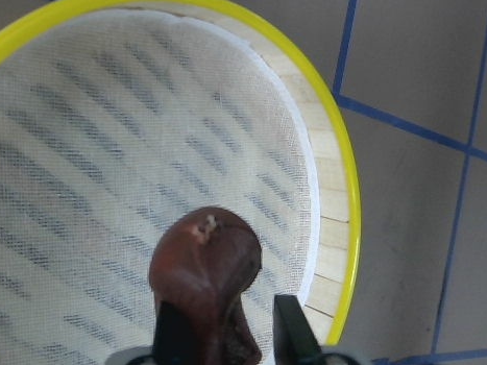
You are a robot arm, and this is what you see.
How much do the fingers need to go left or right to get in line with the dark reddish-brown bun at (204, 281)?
9 millimetres to the left.
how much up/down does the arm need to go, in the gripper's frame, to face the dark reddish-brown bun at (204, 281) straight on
23 millimetres up.
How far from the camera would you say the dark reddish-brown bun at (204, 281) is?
139 millimetres.
